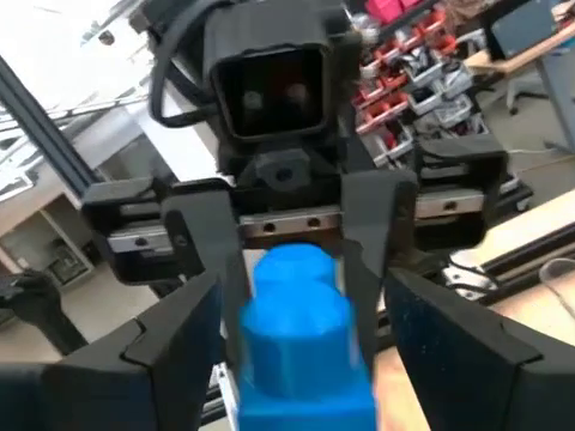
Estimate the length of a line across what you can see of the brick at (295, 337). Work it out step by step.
Real size ~ 2.7 cm
Endpoints: (243, 337), (357, 337)
Apparent size = 357 - 243 = 114 px
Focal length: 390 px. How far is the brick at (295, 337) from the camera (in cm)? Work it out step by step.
Depth = focal length * real size / apparent size = 390 * 2.7 / 114 = 9.2 cm
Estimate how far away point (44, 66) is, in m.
3.754
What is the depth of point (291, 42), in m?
0.142
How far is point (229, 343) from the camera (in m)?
0.134
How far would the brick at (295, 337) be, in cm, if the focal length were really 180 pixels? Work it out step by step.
Depth = focal length * real size / apparent size = 180 * 2.7 / 114 = 4.3 cm
